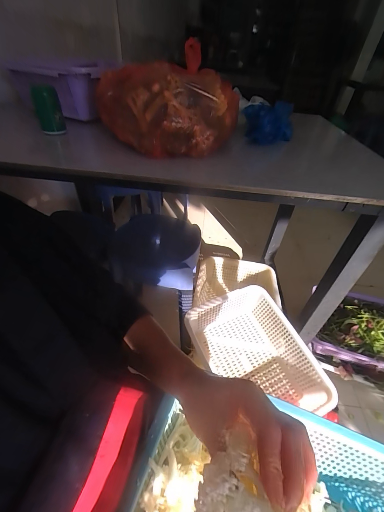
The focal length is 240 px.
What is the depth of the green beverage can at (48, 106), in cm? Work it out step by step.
Opposite edges: (41, 84), (55, 134)
Real span: about 10.8 cm
Span in pixels = sqrt((55 - 41)^2 + (134 - 84)^2) = 52 px
Depth = focal length * real span / span in pixels = 240 * 10.8 / 52 = 49.8 cm
